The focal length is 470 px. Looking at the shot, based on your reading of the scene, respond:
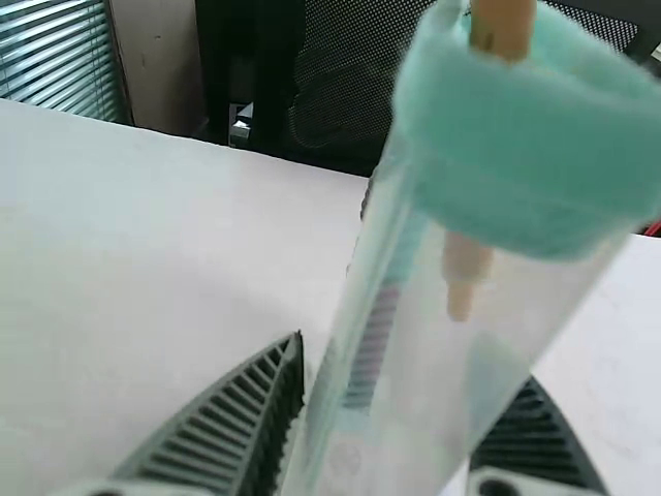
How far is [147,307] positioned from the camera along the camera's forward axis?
0.288 m

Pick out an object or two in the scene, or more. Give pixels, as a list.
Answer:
- teal cloth band (516, 155)
- pouch (434, 352)

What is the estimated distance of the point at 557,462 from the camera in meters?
0.086

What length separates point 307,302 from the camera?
319mm

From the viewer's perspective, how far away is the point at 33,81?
75.5 centimetres

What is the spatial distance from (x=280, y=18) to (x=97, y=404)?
0.471m

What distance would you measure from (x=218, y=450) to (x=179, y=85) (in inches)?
48.86

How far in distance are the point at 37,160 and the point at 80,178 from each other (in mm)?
41

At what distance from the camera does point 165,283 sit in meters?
0.307

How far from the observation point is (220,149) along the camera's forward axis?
453 mm

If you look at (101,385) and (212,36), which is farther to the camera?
(212,36)

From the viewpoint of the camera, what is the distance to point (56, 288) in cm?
28.6

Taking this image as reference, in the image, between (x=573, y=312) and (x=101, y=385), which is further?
(x=573, y=312)

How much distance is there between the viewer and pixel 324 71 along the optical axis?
593 millimetres

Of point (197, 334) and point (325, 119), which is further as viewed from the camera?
point (325, 119)

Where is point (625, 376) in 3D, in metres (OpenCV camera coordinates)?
(0.204, 0.090, 0.325)

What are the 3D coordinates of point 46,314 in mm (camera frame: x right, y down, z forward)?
(-164, 39, 270)

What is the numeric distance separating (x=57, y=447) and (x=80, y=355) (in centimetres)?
5.2
